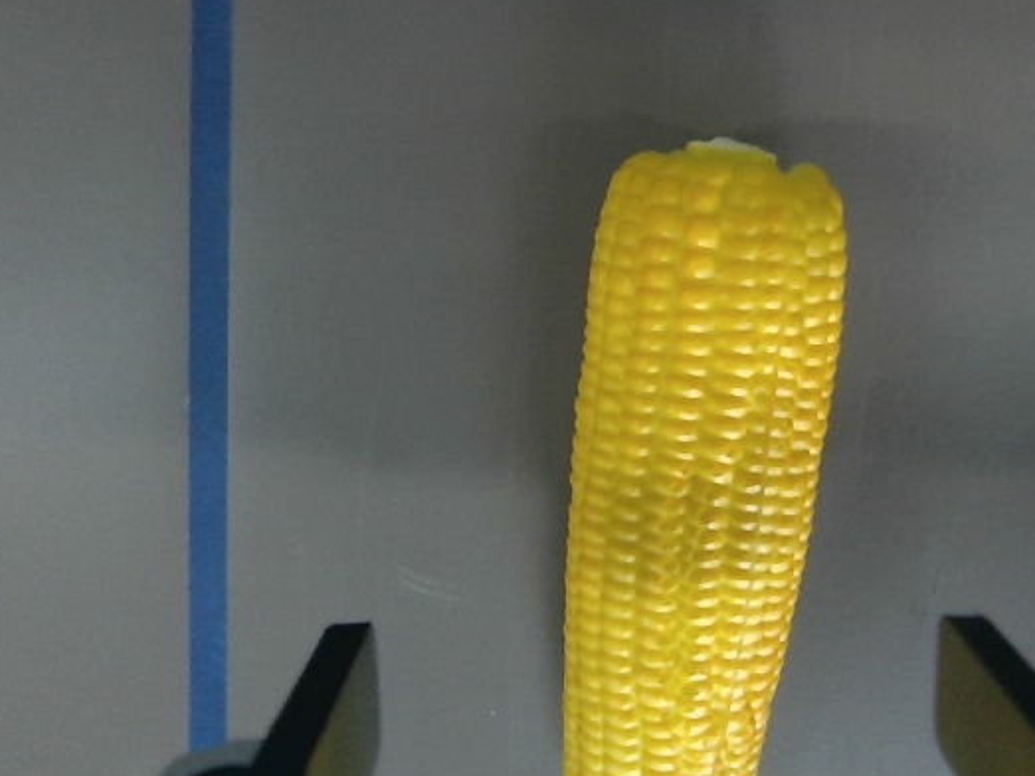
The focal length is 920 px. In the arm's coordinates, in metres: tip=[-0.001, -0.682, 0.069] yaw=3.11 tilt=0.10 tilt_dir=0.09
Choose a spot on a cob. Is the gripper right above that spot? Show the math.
Cob: at (701, 468)
Spot straight below the gripper: (649, 604)
Offset right in the picture ≈ 0.009 m
Offset up in the picture ≈ 0.027 m
Picture right, in the arm's axes = (cos(yaw), sin(yaw)) = (cos(3.11), sin(3.11)) = (-1.000, 0.032)
Picture up, in the arm's axes = (-sin(yaw), cos(yaw)) = (-0.032, -1.000)
Move = offset right * picture right + offset up * picture up = 0.009 * (-1.000, 0.032) + 0.027 * (-0.032, -1.000) = (-0.010, -0.027) m
New position = tip + move = (-0.001, -0.682) + (-0.010, -0.027) = (-0.011, -0.709) m
Distance to move = sqrt((-0.010)^2 + (-0.027)^2) = 0.029 m
Lined up (within 0.02 m)? 0.029 >= 0.02, so no
